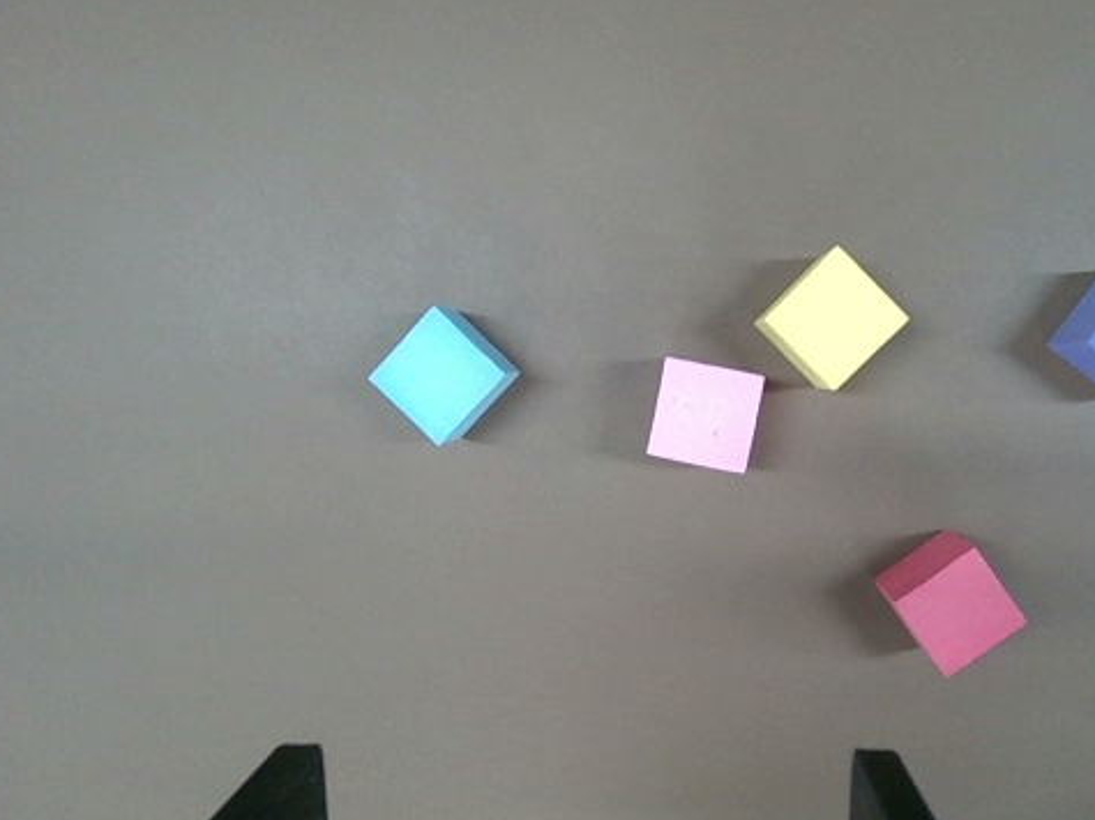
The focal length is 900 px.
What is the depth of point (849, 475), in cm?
59.7
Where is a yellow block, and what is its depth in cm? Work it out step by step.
Pixel: (833, 316)
Endpoints: (792, 360), (872, 280)
Apparent span = √((872 − 792)² + (360 − 280)²) = 113 px
Actual span ≈ 6.5 cm
Depth = focal length × actual span / apparent span = 900 × 6.5 / 113 = 51.8 cm
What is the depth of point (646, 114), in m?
0.57
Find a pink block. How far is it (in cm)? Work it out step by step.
Pixel: (706, 418)
Endpoints: (695, 465), (715, 368)
Apparent span = √((715 − 695)² + (465 − 368)²) = 99 px
Actual span ≈ 5.9 cm
Depth = focal length × actual span / apparent span = 900 × 5.9 / 99 = 53.6 cm
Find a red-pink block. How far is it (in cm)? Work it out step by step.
Pixel: (946, 593)
Endpoints: (916, 551), (986, 651)
Apparent span = √((986 − 916)² + (651 − 551)²) = 122 px
Actual span ≈ 7.5 cm
Depth = focal length × actual span / apparent span = 900 × 7.5 / 122 = 55.3 cm
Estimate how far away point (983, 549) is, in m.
0.60
